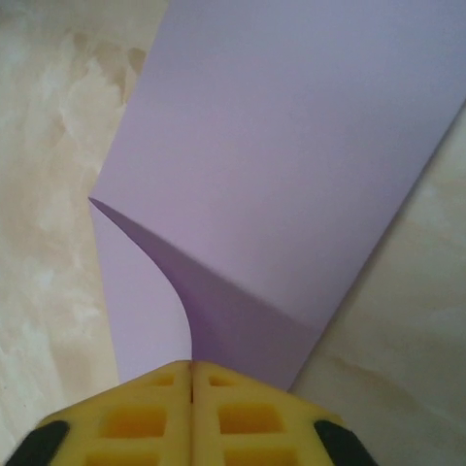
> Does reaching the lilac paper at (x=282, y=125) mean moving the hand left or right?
right
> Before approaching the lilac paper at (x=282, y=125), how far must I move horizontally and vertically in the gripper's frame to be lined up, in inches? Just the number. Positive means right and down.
[1.0, -2.1]
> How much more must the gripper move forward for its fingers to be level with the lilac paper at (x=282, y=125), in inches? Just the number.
1.7
